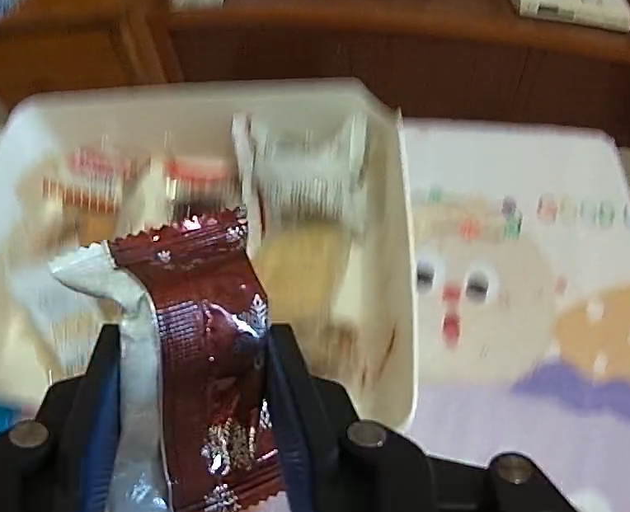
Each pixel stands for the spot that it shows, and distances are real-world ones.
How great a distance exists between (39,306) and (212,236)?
0.210 meters

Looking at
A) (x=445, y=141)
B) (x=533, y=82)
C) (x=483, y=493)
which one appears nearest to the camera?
(x=483, y=493)

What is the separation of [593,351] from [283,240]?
0.260 metres

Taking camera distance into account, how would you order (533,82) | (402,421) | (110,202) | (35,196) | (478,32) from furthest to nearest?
1. (533,82)
2. (478,32)
3. (35,196)
4. (110,202)
5. (402,421)

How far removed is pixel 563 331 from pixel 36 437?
0.374 meters

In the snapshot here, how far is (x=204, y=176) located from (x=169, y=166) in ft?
0.114

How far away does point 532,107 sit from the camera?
115.7 centimetres

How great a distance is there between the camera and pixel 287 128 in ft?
1.256

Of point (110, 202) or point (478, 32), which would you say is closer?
point (110, 202)

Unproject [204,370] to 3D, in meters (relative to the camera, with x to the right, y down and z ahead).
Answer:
(-0.024, 0.026, 0.110)

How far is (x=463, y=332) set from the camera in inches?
14.14

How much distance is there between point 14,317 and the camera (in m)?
0.358

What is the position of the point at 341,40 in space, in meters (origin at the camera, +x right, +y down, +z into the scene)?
(0.074, -0.464, 1.037)

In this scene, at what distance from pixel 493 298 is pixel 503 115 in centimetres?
98.2

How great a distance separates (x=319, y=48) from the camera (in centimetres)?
106.5

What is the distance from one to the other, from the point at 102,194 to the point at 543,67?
1046 millimetres

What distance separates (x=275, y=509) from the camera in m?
0.304

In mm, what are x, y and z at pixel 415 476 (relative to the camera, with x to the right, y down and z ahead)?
(18, 35, 75)

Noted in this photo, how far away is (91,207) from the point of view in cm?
35.9

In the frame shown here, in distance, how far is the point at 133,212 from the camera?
1.279 feet

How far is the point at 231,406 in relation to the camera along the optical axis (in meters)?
0.114

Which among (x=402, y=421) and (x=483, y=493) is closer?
(x=483, y=493)

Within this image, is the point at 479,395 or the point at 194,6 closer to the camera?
the point at 479,395
